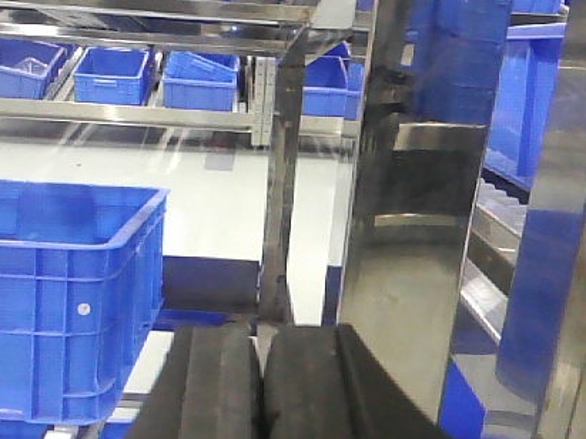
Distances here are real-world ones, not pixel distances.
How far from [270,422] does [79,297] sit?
0.549 meters

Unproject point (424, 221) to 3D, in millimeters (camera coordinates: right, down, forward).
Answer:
(46, 1, 249)

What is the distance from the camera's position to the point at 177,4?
0.645 metres

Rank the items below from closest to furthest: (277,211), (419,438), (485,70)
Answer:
(419,438) → (485,70) → (277,211)

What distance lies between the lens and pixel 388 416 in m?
0.090

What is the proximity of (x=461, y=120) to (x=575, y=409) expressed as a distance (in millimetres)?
129

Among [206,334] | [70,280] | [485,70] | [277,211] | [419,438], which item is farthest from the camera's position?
[277,211]

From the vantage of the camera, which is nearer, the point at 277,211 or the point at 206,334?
the point at 206,334

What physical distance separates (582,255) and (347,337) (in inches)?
6.97

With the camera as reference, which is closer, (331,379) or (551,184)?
(331,379)

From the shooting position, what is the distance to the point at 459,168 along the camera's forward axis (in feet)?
0.804

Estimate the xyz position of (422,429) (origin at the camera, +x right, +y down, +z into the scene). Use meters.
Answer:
(0.015, 0.025, 0.087)

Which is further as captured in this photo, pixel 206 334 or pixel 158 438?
pixel 206 334

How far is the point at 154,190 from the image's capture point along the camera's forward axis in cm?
99.7

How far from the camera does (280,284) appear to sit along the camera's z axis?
1067mm

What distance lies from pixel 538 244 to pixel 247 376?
20.7cm

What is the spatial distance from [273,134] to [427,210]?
807 millimetres

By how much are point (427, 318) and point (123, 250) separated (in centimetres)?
44.8

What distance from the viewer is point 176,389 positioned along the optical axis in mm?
97

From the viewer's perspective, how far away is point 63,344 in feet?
2.013

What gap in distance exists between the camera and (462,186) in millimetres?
249

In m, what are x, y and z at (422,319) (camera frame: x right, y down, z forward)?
(0.048, 0.038, 0.268)

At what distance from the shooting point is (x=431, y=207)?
0.811 feet
